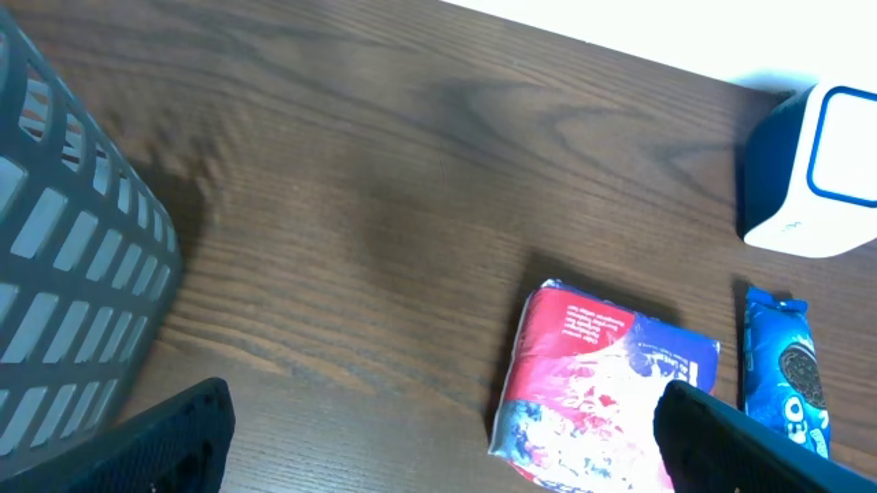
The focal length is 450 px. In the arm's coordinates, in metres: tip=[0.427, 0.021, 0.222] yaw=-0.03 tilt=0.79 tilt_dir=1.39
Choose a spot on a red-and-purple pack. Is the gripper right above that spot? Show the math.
Red-and-purple pack: at (600, 355)
Spot straight below the gripper: (389, 397)
Offset right in the image ≈ 0.129 m
Offset up in the image ≈ 0.027 m
Image right, in the arm's axes = (cos(yaw), sin(yaw)) = (cos(-0.03), sin(-0.03)) = (1.000, -0.030)
Image up, in the arm's axes = (-sin(yaw), cos(yaw)) = (0.030, 1.000)
Move = offset right · image right + offset up · image up = 0.129 · (1.000, -0.030) + 0.027 · (0.030, 1.000) = (0.130, 0.023) m
New position = tip + move = (0.427, 0.021) + (0.130, 0.023) = (0.557, 0.044) m
Length of the move = √(0.130² + 0.023²) = 0.132 m
Lined up (within 0.02 m)? 0.132 ≥ 0.02, so no
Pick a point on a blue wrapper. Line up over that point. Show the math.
Blue wrapper: at (781, 375)
Spot straight below the gripper: (389, 397)
Offset right in the image ≈ 0.286 m
Offset up in the image ≈ 0.018 m
Image right, in the arm's axes = (cos(yaw), sin(yaw)) = (cos(-0.03), sin(-0.03)) = (1.000, -0.030)
Image up, in the arm's axes = (-sin(yaw), cos(yaw)) = (0.030, 1.000)
Move = offset right · image right + offset up · image up = 0.286 · (1.000, -0.030) + 0.018 · (0.030, 1.000) = (0.287, 0.009) m
New position = tip + move = (0.427, 0.021) + (0.287, 0.009) = (0.714, 0.030) m
Length of the move = √(0.287² + 0.009²) = 0.287 m
Lined up already (within 0.02 m)? 0.287 ≥ 0.02, so no
